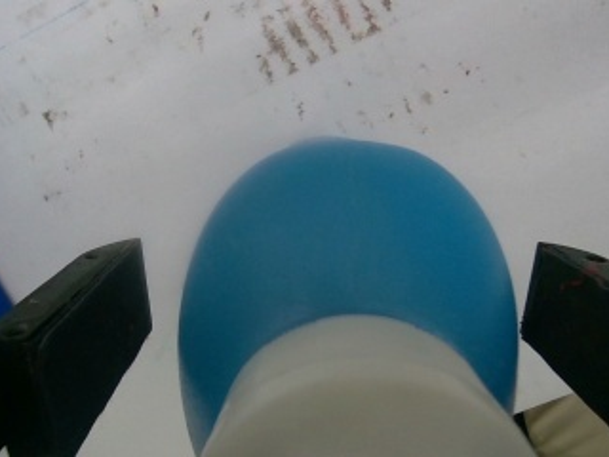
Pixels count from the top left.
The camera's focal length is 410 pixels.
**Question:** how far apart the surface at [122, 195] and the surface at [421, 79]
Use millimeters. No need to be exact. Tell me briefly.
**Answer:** roughly 166 millimetres

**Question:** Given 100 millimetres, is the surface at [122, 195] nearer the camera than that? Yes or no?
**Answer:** No

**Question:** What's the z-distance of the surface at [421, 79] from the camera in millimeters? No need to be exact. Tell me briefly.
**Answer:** 208 millimetres or so.

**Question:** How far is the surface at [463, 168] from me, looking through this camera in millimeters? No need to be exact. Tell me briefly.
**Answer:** Roughly 217 millimetres from the viewpoint.

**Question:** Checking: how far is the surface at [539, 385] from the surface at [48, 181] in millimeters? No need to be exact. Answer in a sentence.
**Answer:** The distance is about 296 millimetres.

